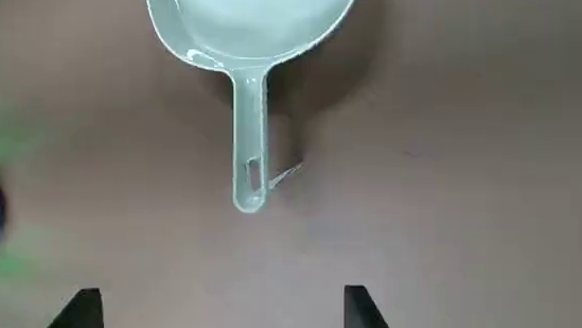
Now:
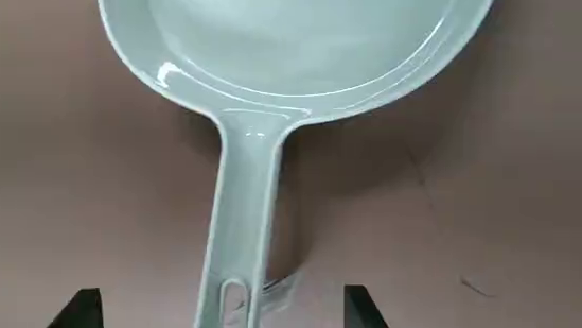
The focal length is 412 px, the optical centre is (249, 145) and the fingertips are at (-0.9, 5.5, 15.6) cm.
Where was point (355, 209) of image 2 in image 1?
[327, 119]
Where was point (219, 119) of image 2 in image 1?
[229, 73]
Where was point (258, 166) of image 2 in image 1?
[255, 96]
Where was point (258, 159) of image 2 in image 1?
[254, 92]
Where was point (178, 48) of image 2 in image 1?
[201, 42]
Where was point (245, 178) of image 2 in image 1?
[249, 105]
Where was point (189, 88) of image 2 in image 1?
[208, 62]
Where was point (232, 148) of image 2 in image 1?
[239, 88]
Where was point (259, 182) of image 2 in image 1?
[256, 101]
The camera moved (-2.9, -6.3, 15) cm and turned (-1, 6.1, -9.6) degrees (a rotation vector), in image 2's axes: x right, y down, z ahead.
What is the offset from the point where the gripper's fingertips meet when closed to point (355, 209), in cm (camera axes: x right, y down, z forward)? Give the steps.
In image 1: (327, 119)
Lens distortion: small
Corrected for the turn = (327, 119) rotated by (1, -6.1, 9.6) degrees = (286, 122)
Disparity in y = 122 - 209 = -87 px
Pixels from centre = 122 - 145 = -23 px
Depth = (focal length * move down - pixels from centre * move ahead) / disparity = (412 * (-6.3) - (-23) * 15) / (-87) = (-2595.6 - (-345)) / (-87) = -2250.6 / (-87) = 25.9 cm
Right of the camera = (x - centre x) * depth / focal length = (355 - 249) * 25.9 / 412 = 6.7 cm
Down from the camera = (y - centre y) * depth / focal length = (209 - 145) * 25.9 / 412 = 4.0 cm
From the fingertips = (right, down, depth) - fingertips = (6.7, 4.0, 25.9) - (-0.9, 5.5, 15.6) = (7.6, -1.5, 10.3) cm
Between the fingers? no
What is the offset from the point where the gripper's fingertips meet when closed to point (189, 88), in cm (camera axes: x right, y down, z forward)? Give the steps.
In image 1: (208, 62)
Lens distortion: small
Corrected for the turn = (208, 62) rotated by (1, -6.1, 9.6) degrees = (178, 44)
Disparity in y = 44 - 88 = -44 px
Pixels from centre = 44 - 145 = -101 px
Depth = (focal length * move down - pixels from centre * move ahead) / disparity = (412 * (-6.3) - (-101) * 15) / (-44) = (-2595.6 - (-1515)) / (-44) = -1080.6 / (-44) = 24.6 cm
Right of the camera = (x - centre x) * depth / focal length = (189 - 249) * 24.6 / 412 = -3.6 cm
Down from the camera = (y - centre y) * depth / focal length = (88 - 145) * 24.6 / 412 = -3.4 cm
From the fingertips = (right, down, depth) - fingertips = (-3.6, -3.4, 24.6) - (-0.9, 5.5, 15.6) = (-2.7, -8.9, 9.0) cm
Between the fingers? no
